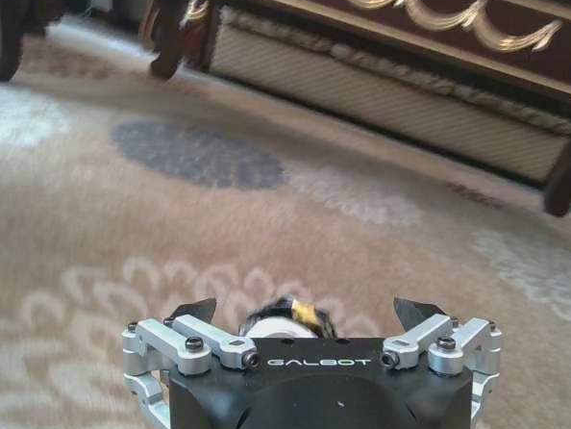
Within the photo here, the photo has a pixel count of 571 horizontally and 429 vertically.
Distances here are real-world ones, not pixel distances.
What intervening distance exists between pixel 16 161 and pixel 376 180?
0.77 m

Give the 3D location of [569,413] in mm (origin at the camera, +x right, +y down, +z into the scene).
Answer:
(290, 203, 376)

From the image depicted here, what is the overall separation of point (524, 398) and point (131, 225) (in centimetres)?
47.4

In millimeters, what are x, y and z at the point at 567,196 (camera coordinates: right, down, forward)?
(957, -60, 1256)

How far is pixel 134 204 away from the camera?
0.51 metres

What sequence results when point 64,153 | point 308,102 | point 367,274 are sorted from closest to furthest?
point 367,274 < point 64,153 < point 308,102

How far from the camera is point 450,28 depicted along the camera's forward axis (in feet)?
1.89

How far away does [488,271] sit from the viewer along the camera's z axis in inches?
25.60

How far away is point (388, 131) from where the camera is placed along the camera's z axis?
1724 millimetres

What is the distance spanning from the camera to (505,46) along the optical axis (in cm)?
56.7

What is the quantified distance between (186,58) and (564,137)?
1703mm

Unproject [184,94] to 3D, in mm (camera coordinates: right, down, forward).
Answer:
(-339, -401, 1261)

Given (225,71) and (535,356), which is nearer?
(535,356)

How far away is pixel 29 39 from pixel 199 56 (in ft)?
2.22

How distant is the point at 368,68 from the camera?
1604 mm

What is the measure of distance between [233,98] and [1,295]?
4.227 feet

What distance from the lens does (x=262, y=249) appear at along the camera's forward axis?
1.629ft

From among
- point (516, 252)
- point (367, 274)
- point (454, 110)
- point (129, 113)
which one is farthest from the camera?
point (454, 110)

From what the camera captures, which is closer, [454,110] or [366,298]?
[366,298]

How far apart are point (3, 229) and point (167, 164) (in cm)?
31.5

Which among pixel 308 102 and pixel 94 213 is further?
pixel 308 102

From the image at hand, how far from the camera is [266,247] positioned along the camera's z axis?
0.50 meters

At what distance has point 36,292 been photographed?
320 millimetres
